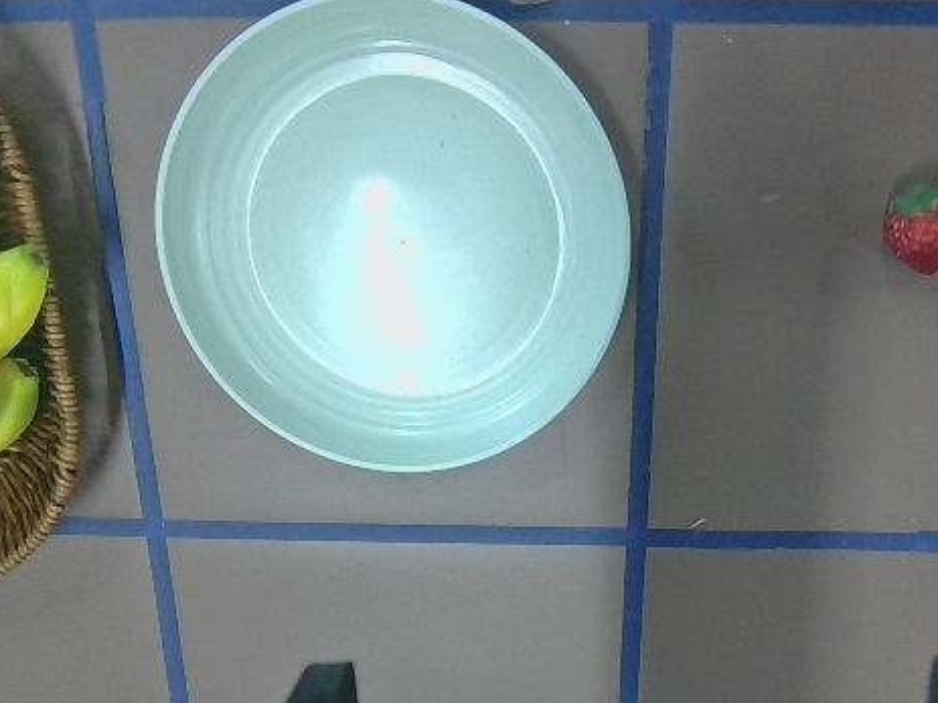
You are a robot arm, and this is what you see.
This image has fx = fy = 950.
distance camera to the pale mint plate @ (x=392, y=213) = 40.9 cm
hand lateral shift for the pale mint plate = left by 9.5 cm
Image-frame vertical shift to point the fingers at the pale mint plate = up
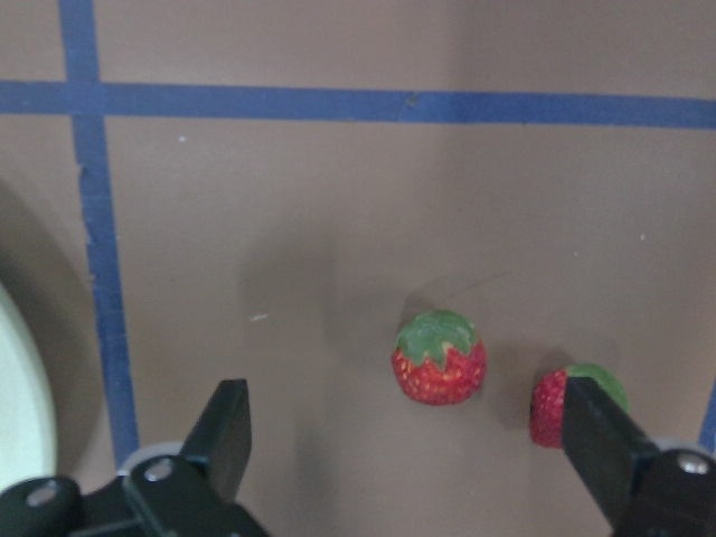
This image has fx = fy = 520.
distance camera to the pale mint plate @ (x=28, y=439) = 17.0 cm
hand lateral shift for the pale mint plate = left by 12.2 cm
Image-frame vertical shift to point the fingers at the pale mint plate = down
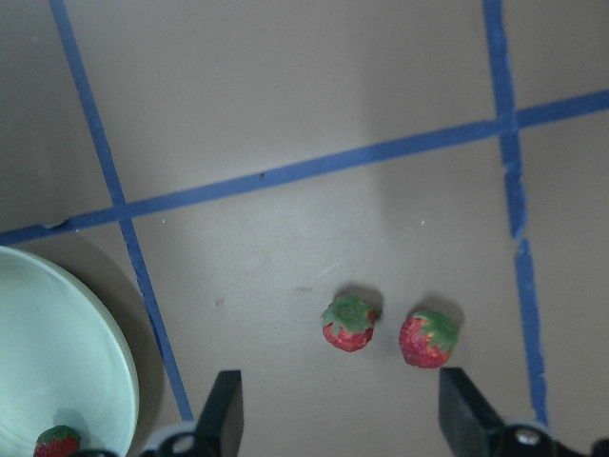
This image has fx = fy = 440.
distance camera to the pale mint plate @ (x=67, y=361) = 32.3 cm
hand lateral shift for the pale mint plate = left by 18.9 cm
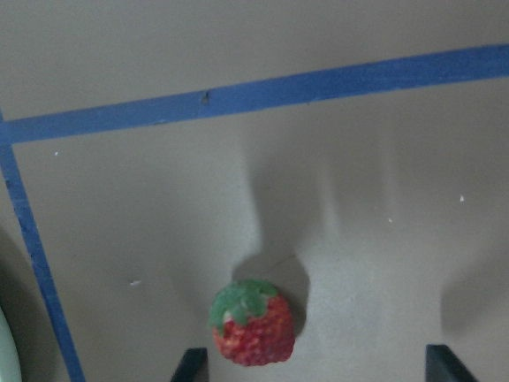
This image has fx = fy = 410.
distance camera to the pale mint plate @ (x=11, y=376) = 19.1 cm
hand lateral shift for the pale mint plate = left by 14.1 cm
